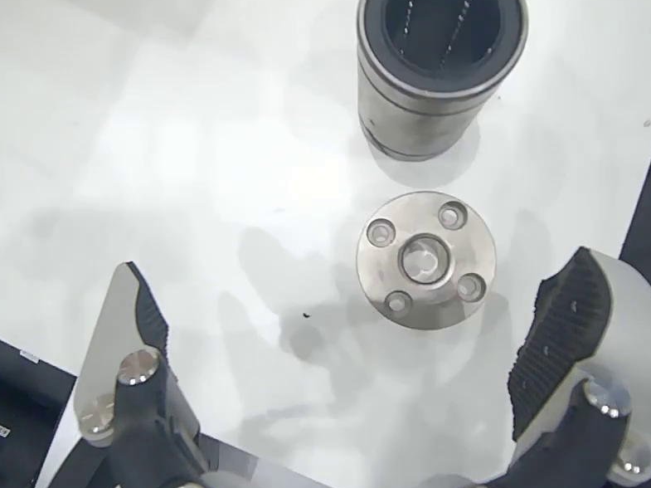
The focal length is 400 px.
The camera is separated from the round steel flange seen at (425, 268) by 17 cm.
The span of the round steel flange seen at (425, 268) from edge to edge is 6 cm.
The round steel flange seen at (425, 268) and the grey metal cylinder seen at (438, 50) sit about 9 cm from each other.
